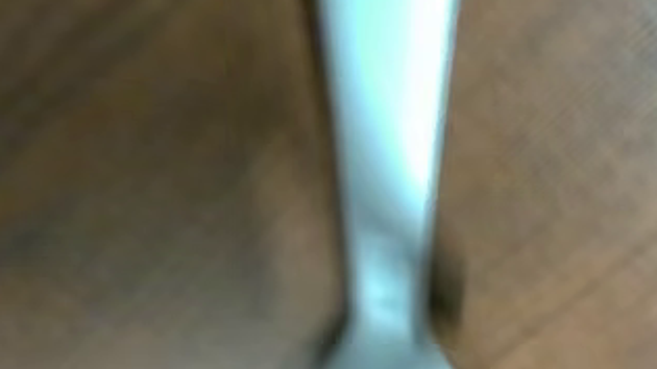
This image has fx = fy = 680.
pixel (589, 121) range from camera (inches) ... 3.9
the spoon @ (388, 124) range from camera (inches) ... 4.0
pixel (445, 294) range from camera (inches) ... 4.6
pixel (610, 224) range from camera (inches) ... 4.2
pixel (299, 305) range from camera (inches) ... 4.7
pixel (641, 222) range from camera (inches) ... 4.2
